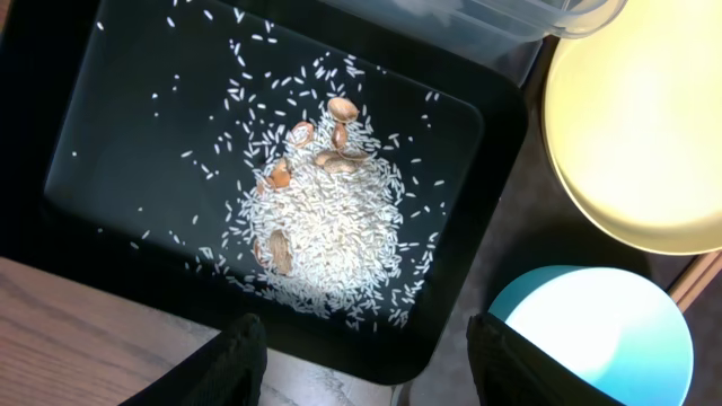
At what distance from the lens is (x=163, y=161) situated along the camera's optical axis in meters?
0.231

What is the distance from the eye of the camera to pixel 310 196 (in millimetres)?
227

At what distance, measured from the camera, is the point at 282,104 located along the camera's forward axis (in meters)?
0.230

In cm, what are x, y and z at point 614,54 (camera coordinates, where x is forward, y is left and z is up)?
(23.2, -16.1, 9.6)

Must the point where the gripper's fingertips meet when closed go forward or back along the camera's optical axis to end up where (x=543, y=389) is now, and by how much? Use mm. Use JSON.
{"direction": "back", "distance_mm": 36}

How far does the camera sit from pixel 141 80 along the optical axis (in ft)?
0.740

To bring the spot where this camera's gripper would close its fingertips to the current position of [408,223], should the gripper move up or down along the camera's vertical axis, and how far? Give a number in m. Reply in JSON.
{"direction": "up", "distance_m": 0.021}

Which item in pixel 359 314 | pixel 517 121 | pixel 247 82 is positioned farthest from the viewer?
pixel 359 314

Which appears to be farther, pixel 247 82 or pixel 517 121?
pixel 247 82

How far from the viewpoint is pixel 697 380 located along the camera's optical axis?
263mm

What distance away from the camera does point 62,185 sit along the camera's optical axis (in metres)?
0.231

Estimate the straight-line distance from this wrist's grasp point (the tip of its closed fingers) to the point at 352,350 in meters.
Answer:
0.150

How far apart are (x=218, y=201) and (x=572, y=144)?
0.763ft

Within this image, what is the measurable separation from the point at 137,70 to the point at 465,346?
28.0 cm

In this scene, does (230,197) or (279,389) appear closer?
(230,197)

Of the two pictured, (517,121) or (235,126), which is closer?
(517,121)

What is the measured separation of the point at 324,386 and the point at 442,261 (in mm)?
122

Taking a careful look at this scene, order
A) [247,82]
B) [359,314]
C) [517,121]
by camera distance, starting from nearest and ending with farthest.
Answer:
1. [517,121]
2. [247,82]
3. [359,314]

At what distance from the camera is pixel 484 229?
0.202m

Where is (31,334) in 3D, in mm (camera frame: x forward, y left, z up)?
(242, 222, -87)

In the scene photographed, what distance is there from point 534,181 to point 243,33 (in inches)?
8.24

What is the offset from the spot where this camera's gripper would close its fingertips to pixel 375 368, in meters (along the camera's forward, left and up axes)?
(0.127, -0.008, -0.066)

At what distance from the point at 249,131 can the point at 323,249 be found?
88mm

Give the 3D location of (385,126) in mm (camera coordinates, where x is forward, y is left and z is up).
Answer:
(234, -14, 49)

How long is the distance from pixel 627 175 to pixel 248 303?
10.40 inches

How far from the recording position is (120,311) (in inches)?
9.57

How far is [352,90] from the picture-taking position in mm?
231
